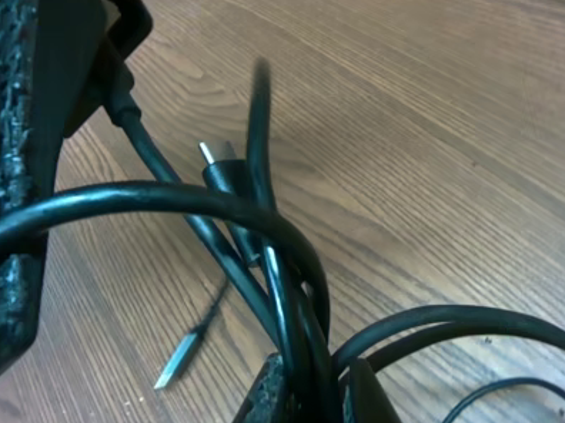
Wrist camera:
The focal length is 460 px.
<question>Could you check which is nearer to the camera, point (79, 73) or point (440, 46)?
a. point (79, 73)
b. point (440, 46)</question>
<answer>a. point (79, 73)</answer>
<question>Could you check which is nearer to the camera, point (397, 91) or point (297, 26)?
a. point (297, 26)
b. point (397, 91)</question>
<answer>b. point (397, 91)</answer>
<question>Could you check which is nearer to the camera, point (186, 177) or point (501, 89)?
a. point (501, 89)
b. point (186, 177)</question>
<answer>a. point (501, 89)</answer>
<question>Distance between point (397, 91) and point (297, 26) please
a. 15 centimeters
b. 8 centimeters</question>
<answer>a. 15 centimeters</answer>
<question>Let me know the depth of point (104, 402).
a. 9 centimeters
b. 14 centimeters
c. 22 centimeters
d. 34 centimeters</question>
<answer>d. 34 centimeters</answer>
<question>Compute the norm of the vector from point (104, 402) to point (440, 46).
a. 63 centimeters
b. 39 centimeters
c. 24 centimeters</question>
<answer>b. 39 centimeters</answer>
